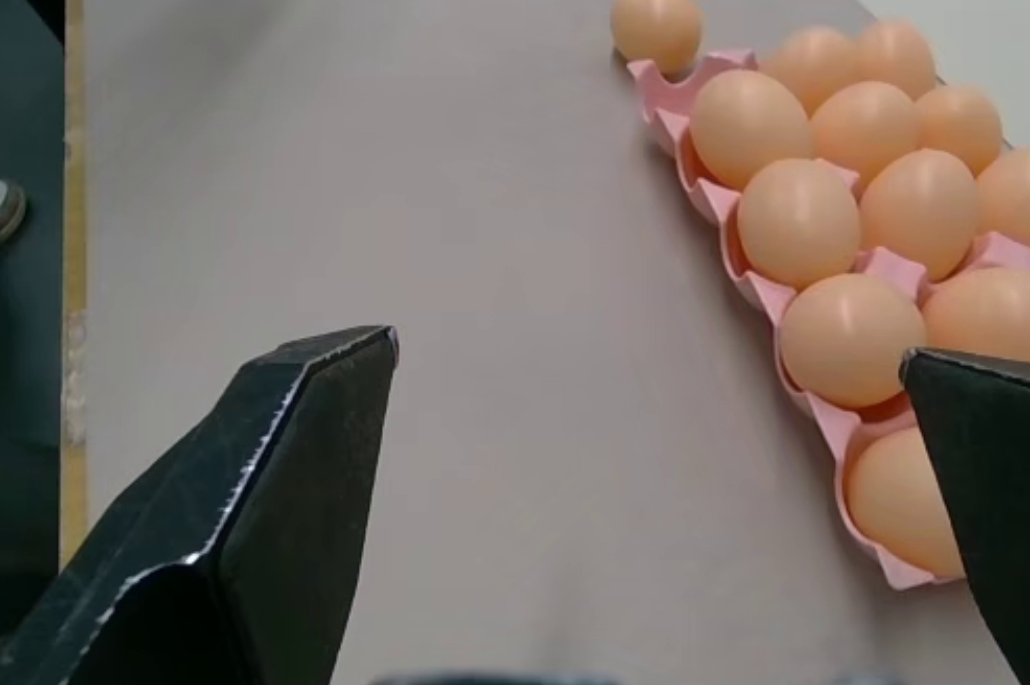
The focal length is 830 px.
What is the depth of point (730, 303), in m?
0.297
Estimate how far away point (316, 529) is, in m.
0.072
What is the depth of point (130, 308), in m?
0.266
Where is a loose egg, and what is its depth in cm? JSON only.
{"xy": [657, 21], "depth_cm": 36.2}
